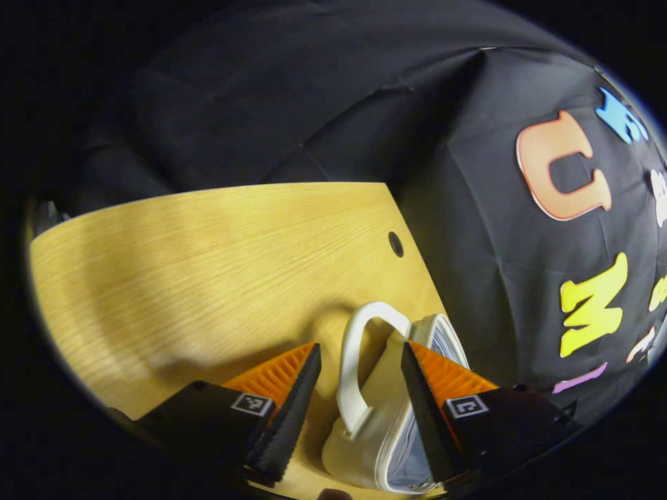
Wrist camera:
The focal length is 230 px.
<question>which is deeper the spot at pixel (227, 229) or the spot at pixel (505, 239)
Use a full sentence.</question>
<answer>Comparing how far the spot at pixel (227, 229) and the spot at pixel (505, 239) are from the camera, the farther is the spot at pixel (505, 239).</answer>
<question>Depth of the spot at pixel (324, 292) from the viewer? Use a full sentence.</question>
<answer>Along the camera's viewing axis, the spot at pixel (324, 292) is 201 millimetres out.</answer>
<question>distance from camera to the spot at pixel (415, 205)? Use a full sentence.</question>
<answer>The spot at pixel (415, 205) is at a depth of 499 millimetres.</answer>
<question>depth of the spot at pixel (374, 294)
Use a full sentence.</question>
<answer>The depth of the spot at pixel (374, 294) is 270 millimetres.</answer>
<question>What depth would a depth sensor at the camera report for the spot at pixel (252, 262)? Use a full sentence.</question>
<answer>Looking through the camera, the spot at pixel (252, 262) is about 153 millimetres away.</answer>
